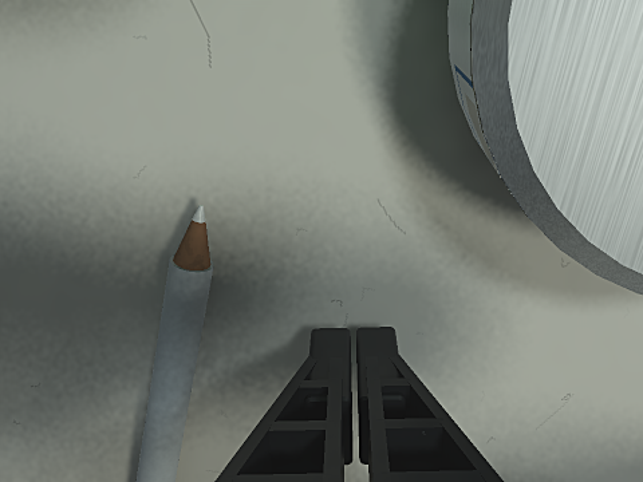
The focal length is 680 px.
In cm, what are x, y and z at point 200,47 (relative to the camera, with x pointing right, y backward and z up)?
(-2.2, -12.4, 3.5)

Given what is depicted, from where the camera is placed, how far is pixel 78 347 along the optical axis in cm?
14.9

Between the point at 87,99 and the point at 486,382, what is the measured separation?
99 millimetres

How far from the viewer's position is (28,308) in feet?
0.479

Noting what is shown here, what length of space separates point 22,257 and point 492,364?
10.0 centimetres

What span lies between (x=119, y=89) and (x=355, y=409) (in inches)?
3.25

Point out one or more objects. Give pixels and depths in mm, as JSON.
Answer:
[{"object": "pen", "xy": [176, 354], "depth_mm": 138}, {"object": "can", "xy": [631, 134], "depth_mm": 91}]

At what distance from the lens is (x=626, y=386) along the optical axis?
0.146 metres

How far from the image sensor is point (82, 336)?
0.485 ft

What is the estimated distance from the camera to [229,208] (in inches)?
5.32

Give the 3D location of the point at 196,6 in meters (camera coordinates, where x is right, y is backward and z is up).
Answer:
(-0.022, -0.121, 0.041)

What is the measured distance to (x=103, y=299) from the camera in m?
0.144

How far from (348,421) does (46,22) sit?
88mm

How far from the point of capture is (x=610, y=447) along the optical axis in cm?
15.2

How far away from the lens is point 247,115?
0.128m
